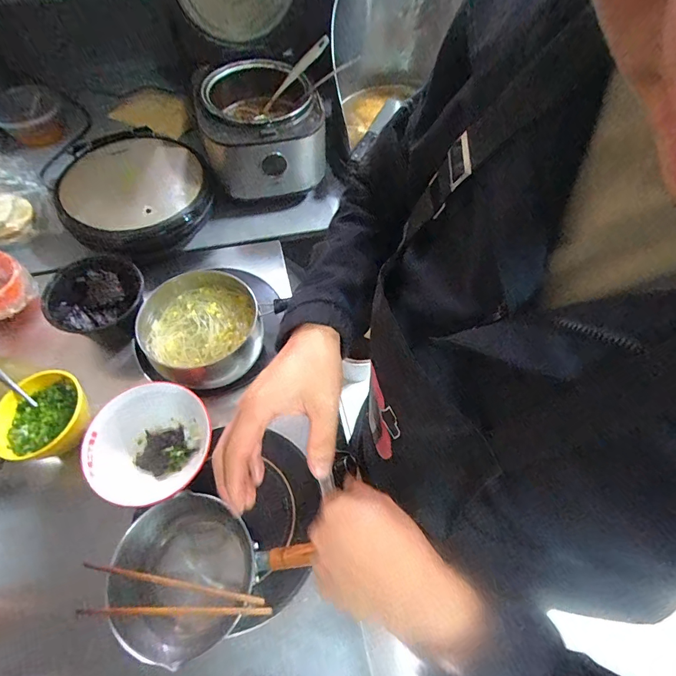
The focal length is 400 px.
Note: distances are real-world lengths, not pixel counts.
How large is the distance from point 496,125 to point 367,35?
2.519 feet

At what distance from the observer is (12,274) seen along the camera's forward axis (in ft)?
2.25

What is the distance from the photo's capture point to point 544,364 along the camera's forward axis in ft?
0.70

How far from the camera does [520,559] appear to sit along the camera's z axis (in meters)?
0.25

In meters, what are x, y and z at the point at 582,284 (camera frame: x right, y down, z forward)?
(0.120, -0.026, 0.198)

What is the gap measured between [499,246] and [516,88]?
80 mm

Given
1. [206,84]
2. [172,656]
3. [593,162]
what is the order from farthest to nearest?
[206,84] > [172,656] > [593,162]

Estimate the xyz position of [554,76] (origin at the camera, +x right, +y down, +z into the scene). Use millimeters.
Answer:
(102, -123, 189)

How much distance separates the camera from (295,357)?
13.05 inches

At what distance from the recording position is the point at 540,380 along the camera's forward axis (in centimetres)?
21.7

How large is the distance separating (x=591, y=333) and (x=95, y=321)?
753mm

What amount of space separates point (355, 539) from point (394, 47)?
96.7 centimetres

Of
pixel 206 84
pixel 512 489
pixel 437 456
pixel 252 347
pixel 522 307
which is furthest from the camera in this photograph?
pixel 206 84

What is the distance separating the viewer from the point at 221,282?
0.74 metres

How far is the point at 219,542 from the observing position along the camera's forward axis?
0.60 metres

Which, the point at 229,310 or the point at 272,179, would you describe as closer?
the point at 229,310

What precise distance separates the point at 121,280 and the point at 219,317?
0.631ft

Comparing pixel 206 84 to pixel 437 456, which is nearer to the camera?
pixel 437 456

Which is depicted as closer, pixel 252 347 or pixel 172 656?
pixel 172 656

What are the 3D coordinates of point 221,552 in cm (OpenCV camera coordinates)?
(-17.2, 31.6, 59.3)

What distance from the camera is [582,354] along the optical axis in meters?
0.20

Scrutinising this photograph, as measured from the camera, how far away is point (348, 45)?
2.553 feet

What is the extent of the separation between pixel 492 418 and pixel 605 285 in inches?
4.13
